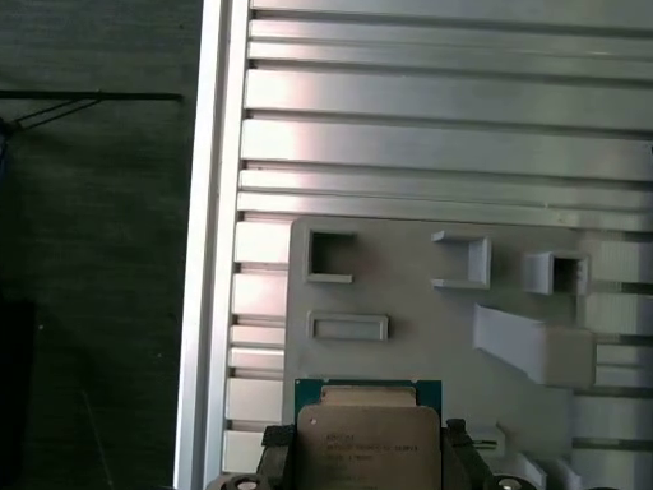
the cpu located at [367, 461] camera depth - 14.9 centimeters
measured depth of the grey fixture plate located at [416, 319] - 37.8 centimeters
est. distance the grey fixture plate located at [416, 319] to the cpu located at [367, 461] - 23.6 centimeters
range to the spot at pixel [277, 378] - 38.7 centimeters
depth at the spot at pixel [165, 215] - 126.0 centimeters
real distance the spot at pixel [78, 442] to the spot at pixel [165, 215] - 58.9 centimeters
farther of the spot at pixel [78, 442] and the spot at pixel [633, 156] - the spot at pixel [78, 442]
